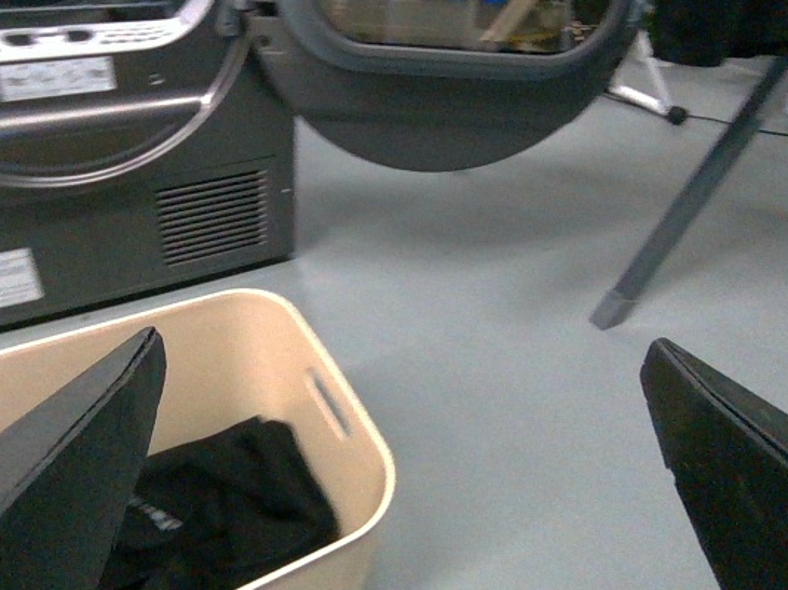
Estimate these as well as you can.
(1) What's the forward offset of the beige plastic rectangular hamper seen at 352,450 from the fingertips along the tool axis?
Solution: Roughly 24.4 cm.
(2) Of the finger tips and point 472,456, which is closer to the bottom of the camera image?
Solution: Point 472,456.
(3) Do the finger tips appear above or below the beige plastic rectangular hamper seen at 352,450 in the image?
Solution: Above.
